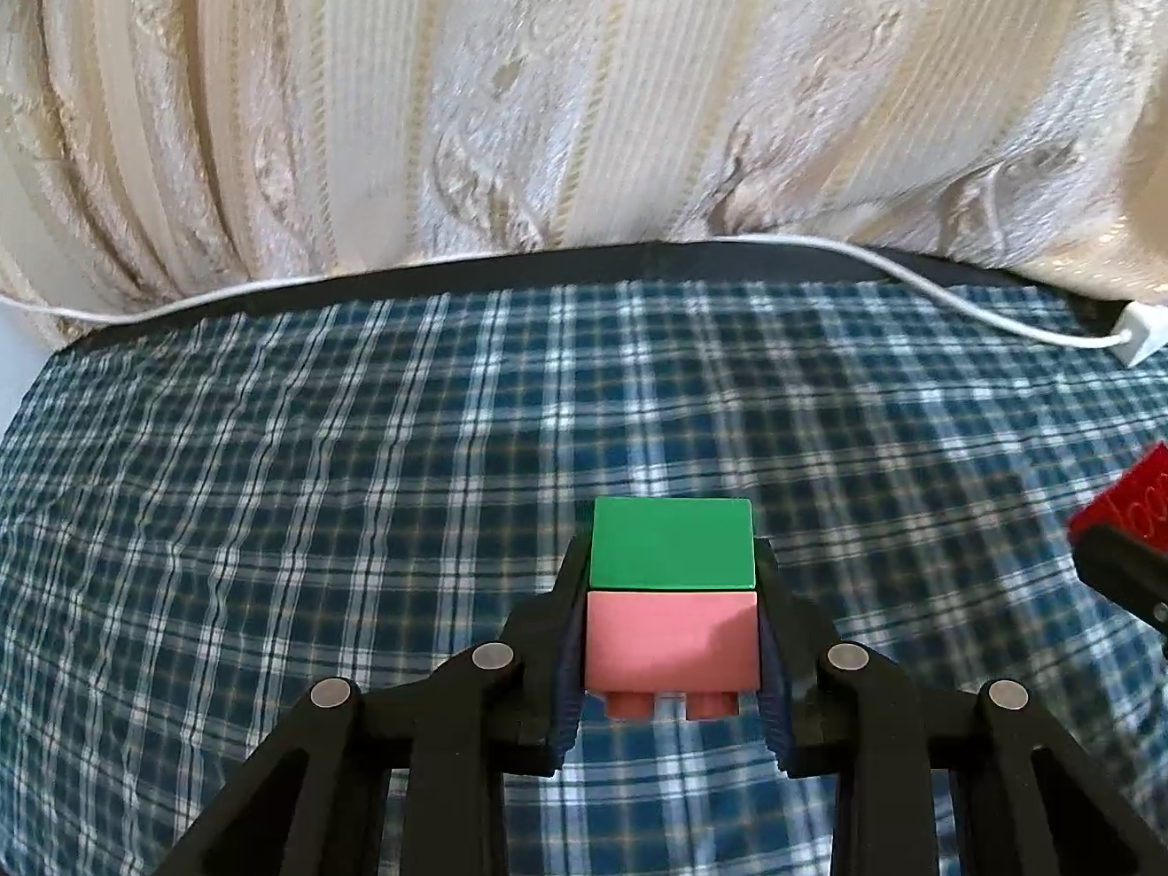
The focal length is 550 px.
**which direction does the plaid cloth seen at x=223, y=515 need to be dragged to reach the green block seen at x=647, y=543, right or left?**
right

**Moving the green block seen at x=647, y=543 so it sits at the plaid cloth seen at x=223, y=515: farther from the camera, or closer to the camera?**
farther

